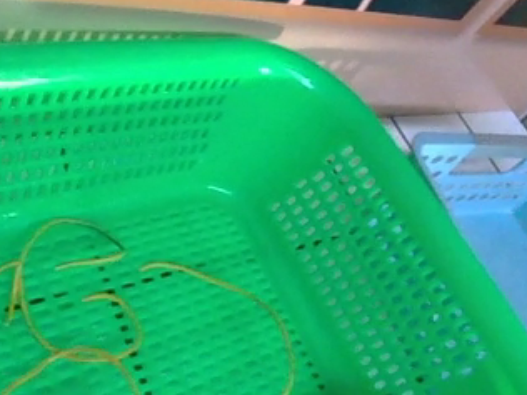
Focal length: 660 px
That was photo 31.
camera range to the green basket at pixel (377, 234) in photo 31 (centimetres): 36.2
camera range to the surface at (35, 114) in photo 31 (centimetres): 28.4
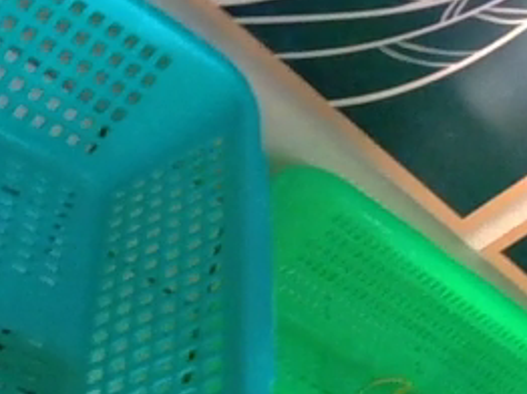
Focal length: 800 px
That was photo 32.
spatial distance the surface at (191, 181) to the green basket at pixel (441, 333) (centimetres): 23.3
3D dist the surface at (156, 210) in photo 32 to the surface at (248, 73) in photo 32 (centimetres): 11.2
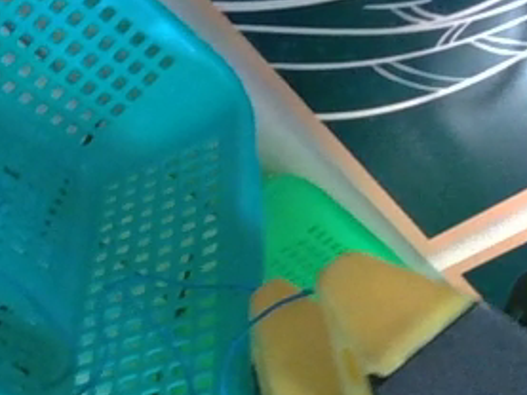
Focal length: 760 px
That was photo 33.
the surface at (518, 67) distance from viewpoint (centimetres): 45.6
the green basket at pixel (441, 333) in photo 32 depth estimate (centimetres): 56.2
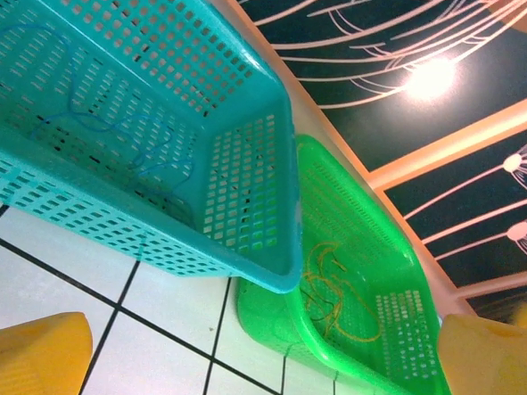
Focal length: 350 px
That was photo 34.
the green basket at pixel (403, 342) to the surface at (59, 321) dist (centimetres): 55.4
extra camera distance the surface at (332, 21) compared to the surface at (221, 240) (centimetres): 6.6
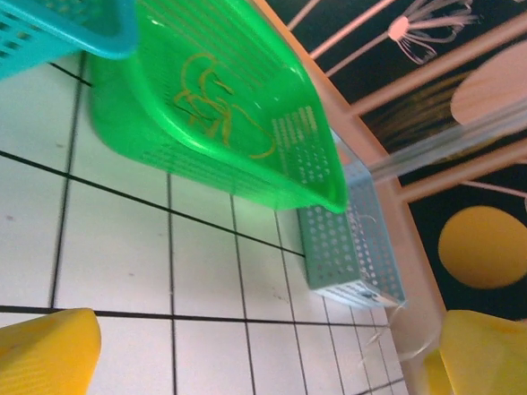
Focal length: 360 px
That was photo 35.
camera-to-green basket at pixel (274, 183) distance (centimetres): 34.3
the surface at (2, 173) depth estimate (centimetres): 22.9
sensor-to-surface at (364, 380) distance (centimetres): 55.2
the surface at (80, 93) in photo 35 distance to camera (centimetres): 30.7
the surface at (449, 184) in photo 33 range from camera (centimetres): 51.7
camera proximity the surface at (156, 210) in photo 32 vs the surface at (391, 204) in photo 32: surface at (156, 210) in photo 32
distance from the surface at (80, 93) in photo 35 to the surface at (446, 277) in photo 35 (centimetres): 78.2
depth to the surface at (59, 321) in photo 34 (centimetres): 8.2
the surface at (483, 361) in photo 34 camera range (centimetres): 7.8
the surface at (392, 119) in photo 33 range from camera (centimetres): 48.8
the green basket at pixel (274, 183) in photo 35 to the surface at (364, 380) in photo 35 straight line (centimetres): 39.5
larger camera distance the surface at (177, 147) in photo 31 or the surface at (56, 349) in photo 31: surface at (177, 147) in photo 31
